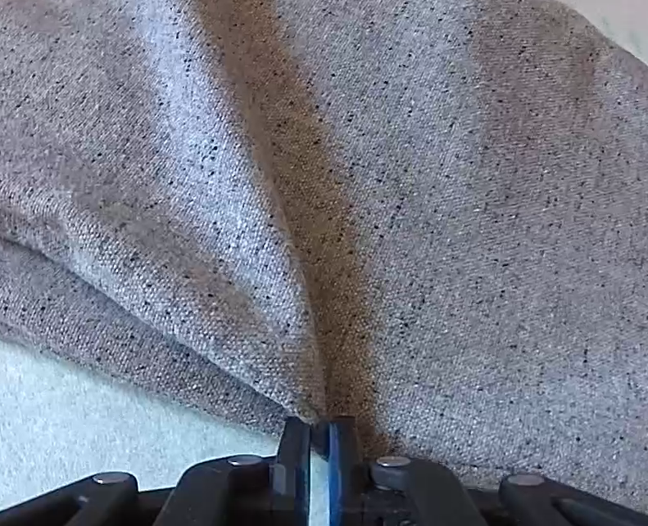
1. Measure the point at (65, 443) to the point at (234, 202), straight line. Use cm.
around 8.2 cm
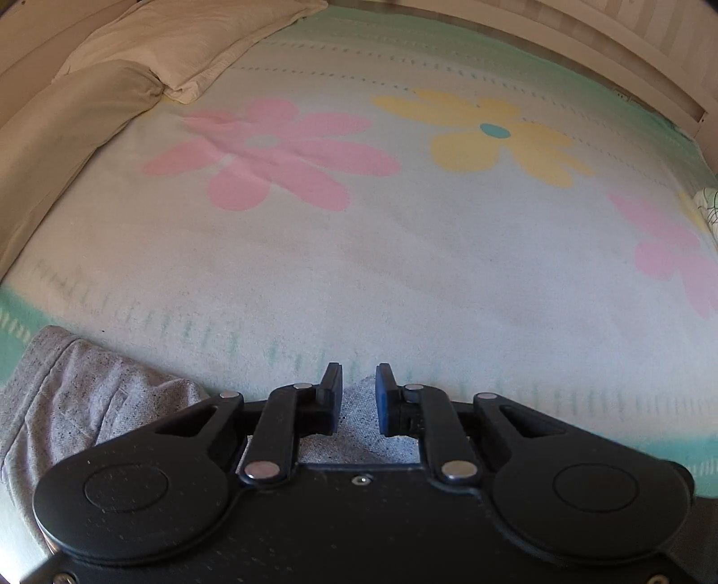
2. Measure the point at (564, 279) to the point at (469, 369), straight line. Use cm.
around 15.3 cm
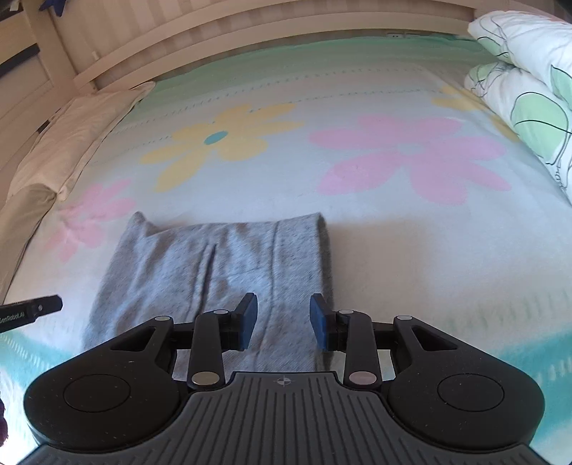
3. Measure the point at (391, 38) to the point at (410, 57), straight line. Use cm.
around 25.8 cm
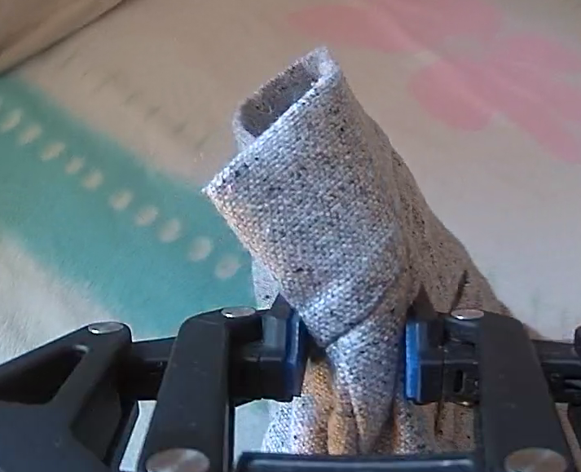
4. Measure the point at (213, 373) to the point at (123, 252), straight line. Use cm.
around 23.9 cm
